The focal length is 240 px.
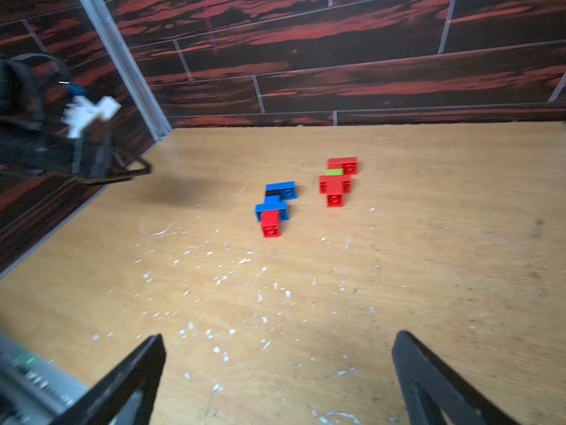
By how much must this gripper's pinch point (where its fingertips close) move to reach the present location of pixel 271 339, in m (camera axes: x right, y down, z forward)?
(-0.013, 0.113, 0.234)

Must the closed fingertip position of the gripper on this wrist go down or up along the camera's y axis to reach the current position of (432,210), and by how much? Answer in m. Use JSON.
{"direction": "up", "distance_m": 0.053}

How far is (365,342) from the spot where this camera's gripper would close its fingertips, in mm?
262

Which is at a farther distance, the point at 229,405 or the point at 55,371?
the point at 55,371

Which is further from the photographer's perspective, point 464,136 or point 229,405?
point 464,136

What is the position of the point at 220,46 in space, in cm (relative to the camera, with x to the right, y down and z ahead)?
(-17.1, -42.3, 63.9)

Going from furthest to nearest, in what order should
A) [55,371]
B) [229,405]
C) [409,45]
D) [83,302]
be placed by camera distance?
[409,45], [83,302], [55,371], [229,405]

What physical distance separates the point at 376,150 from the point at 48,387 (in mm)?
729

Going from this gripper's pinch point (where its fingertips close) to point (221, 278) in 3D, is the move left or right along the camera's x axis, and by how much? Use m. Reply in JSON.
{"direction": "left", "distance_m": 0.103}

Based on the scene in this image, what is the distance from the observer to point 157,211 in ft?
1.851

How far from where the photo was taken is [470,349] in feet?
0.946

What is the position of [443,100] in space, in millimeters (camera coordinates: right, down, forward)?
(370, -241, 566)

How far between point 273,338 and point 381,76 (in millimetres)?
572

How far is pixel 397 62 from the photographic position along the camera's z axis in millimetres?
538

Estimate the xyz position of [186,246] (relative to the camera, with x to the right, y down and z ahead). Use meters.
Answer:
(-0.194, 0.064, 0.472)

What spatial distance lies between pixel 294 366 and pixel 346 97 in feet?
1.902

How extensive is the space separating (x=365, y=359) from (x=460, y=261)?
199 mm

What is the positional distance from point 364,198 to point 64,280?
0.624 meters

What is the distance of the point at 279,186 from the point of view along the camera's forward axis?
0.501 meters

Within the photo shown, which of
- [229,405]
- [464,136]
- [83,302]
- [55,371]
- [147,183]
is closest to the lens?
[229,405]

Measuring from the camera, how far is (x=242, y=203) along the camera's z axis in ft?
1.737

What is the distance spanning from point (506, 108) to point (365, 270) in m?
0.491

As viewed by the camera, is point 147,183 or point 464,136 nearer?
point 464,136

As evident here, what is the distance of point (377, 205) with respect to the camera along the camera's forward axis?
46.0cm

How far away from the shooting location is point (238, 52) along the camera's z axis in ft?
2.083

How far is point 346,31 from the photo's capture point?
1.723 ft

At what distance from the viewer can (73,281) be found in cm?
46.0
